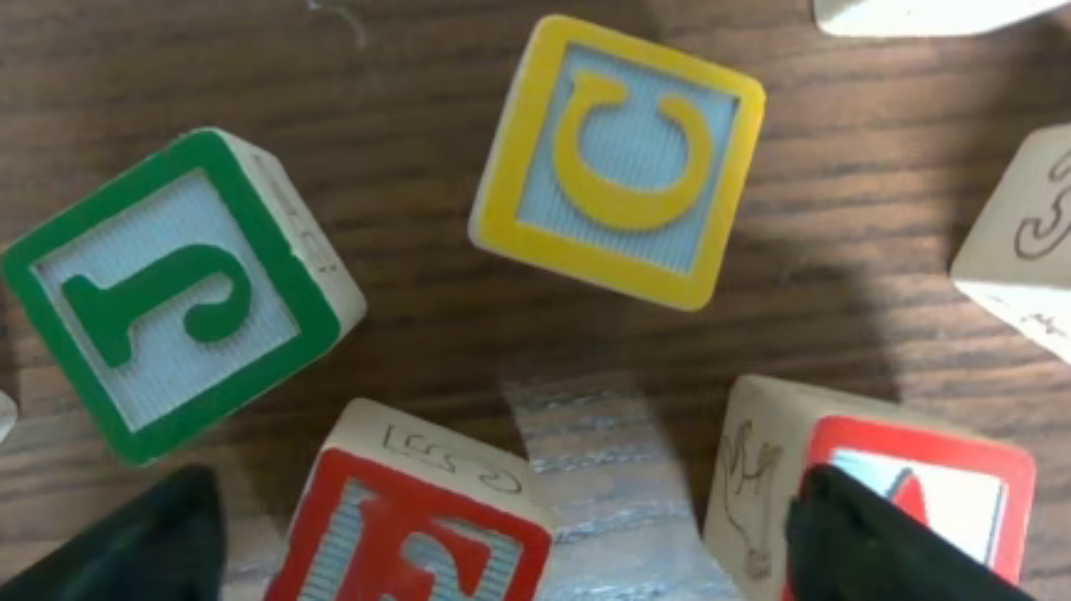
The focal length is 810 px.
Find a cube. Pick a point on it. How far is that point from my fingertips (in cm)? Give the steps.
Where the fingertips would meet: pixel (492, 513), depth ≈ 9.5 cm
Cube: pixel (184, 288), depth ≈ 9.2 cm
Ahead = object depth − fingertip depth = 9.2 − 9.5 = -0.3 cm
Right of the fingertips ≈ -3.5 cm
Down from the fingertips ≈ -2.7 cm
Distance = √(ahead² + right² + down²) = √((-0.3)² + (-3.5)² + (-2.7)²) = 4.4 cm
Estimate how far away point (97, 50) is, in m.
0.122
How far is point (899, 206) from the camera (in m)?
0.130
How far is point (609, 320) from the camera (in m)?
0.126
